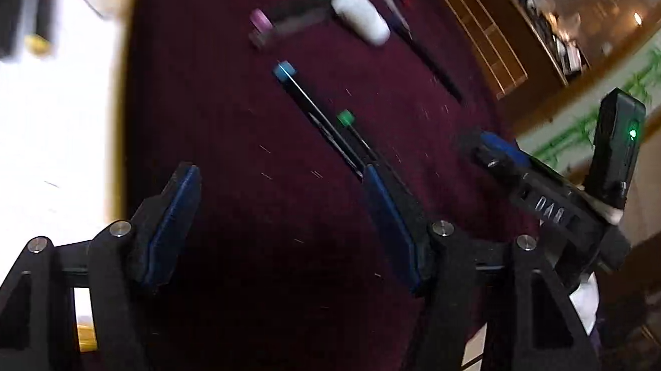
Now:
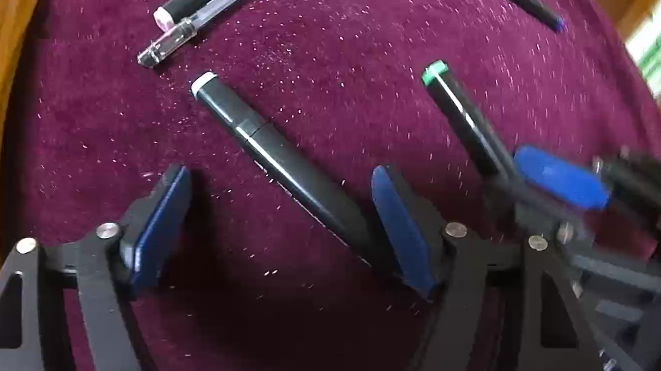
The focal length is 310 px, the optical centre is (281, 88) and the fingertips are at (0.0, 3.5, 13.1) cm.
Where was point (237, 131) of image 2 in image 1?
[311, 104]
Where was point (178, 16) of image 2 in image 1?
[272, 22]
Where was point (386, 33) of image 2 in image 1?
[369, 77]
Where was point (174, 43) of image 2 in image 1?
[269, 40]
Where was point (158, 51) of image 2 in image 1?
[261, 40]
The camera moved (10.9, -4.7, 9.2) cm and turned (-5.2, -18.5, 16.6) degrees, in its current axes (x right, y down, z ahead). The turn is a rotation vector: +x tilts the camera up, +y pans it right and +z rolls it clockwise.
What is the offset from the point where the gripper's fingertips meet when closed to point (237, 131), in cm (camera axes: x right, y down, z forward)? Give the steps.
Same point in image 1: (311, 104)
Lens distortion: small
Without the rotation = (311, 104) rotated by (5.2, 18.5, -16.6) degrees = (417, 51)
Parallax in x = 417 - 237 = 180 px
Pixels from centre = 417 - 281 = 136 px
Depth = (focal length * move right - pixels from centre * move ahead) / parallax = (310 * 10.9 - 136 * 9.2) / 180 = (3379 - 1251.2) / 180 = 2127.8 / 180 = 11.8 cm
Right of the camera = (x - centre x) * depth / focal length = (237 - 281) * 11.8 / 310 = -1.7 cm
Down from the camera = (y - centre y) * depth / focal length = (131 - 88) * 11.8 / 310 = 1.6 cm
Offset = (right, down, depth) - fingertips = (-1.7, 1.6, 11.8) - (0.0, 3.5, 13.1) = (-1.7, -1.9, -1.3) cm
Would closing now pinch that exact spot? no
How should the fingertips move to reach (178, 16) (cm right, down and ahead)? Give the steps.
Same point in image 1: (272, 22)
Lens distortion: small
Without the rotation = (272, 22) rotated by (5.2, 18.5, -16.6) degrees = (350, -20)
Parallax in x = 350 - 178 = 172 px
Pixels from centre = 350 - 281 = 69 px
Depth = (focal length * move right - pixels from centre * move ahead) / parallax = (310 * 10.9 - 69 * 9.2) / 172 = (3379 - 634.8) / 172 = 2744.2 / 172 = 16.0 cm
Right of the camera: about -5.6 cm
Down from the camera: about -3.9 cm
Offset = (right, down, depth) - fingertips = (-5.6, -3.9, 16.0) - (0.0, 3.5, 13.1) = (-5.6, -7.4, 2.9) cm
Would closing now pinch that exact spot? no
